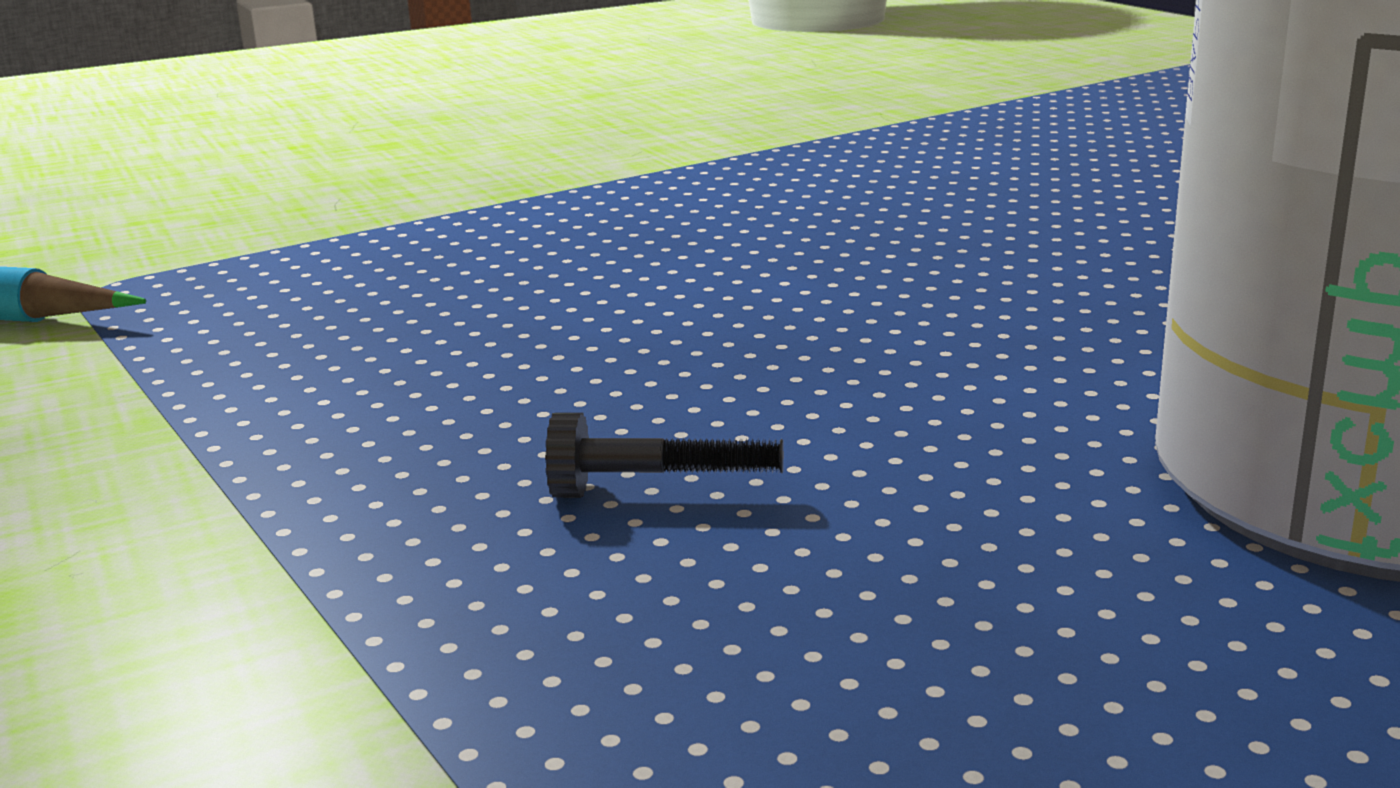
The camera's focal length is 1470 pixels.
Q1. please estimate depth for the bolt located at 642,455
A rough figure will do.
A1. 10 inches

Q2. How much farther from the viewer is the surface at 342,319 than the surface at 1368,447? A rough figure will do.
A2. 5 inches

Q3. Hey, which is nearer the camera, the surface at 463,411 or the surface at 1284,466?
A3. The surface at 1284,466

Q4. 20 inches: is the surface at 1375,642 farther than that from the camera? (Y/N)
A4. N

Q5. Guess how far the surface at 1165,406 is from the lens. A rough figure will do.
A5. 9 inches

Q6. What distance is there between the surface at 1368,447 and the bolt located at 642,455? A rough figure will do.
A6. 4 inches

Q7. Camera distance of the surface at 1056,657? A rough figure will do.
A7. 8 inches

